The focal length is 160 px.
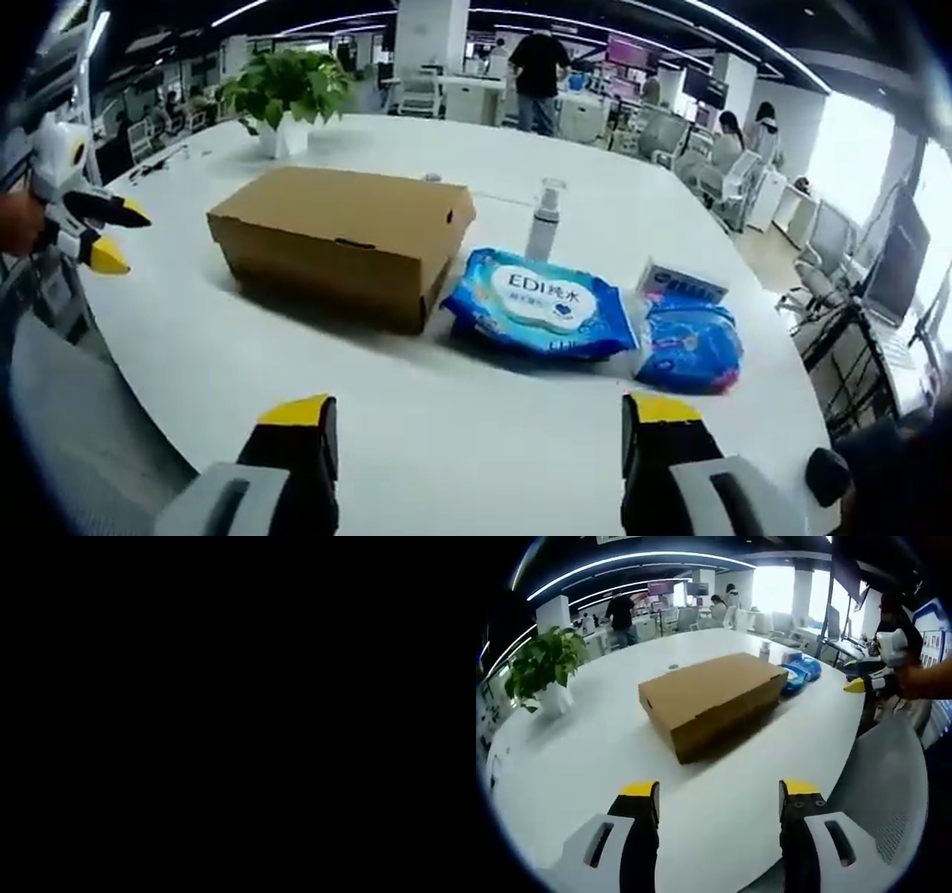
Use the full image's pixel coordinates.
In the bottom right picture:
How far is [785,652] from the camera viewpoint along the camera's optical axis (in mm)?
549

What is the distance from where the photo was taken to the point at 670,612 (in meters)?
2.722

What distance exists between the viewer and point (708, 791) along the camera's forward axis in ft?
0.718

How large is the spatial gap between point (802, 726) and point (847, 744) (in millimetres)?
132

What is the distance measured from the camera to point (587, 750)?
0.252m

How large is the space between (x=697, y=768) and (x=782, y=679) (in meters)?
0.263

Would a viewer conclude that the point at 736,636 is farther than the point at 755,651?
Yes

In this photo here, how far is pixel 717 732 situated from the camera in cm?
27.2

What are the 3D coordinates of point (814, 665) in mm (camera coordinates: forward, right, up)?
(514, 371, 184)

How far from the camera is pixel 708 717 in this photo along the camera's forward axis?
9.17 inches

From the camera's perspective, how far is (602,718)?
0.334 metres

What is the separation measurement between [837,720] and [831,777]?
0.191m

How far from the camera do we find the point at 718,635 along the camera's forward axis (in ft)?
3.239

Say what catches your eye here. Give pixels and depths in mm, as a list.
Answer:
- brown cardboard shoe box (711, 702): 236 mm

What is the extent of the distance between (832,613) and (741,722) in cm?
106.8

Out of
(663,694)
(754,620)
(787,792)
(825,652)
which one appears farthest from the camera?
(754,620)

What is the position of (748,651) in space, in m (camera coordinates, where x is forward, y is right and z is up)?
(0.711, 0.135, 0.295)

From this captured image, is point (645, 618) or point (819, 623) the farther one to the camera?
point (819, 623)
